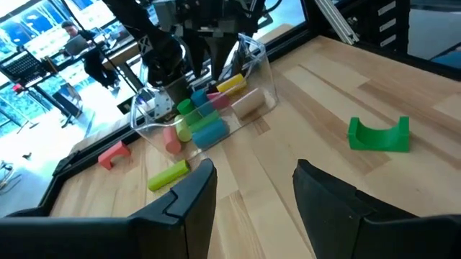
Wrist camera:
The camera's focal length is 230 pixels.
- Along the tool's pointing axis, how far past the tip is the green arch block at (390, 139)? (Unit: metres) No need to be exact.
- about 0.15 m
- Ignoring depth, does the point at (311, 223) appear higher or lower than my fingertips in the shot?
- lower
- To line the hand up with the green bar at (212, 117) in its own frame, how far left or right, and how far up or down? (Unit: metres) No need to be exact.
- 0.05 m left, 0.06 m down
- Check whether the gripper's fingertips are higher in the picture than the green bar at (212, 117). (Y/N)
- N
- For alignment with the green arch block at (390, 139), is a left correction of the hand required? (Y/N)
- N
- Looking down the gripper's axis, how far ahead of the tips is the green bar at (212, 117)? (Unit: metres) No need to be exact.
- about 0.29 m
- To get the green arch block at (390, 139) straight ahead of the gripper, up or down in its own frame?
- down
